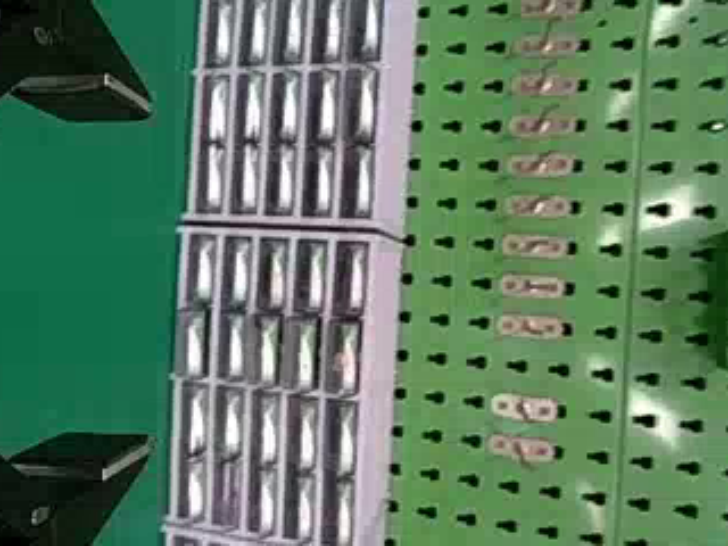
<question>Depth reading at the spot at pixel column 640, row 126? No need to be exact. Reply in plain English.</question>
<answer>Estimated at 56 centimeters.</answer>
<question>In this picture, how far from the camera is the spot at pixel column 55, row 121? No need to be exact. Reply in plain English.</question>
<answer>Estimated at 39 centimeters.</answer>
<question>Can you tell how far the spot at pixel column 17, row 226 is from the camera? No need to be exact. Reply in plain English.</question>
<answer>Approximately 36 centimeters.</answer>
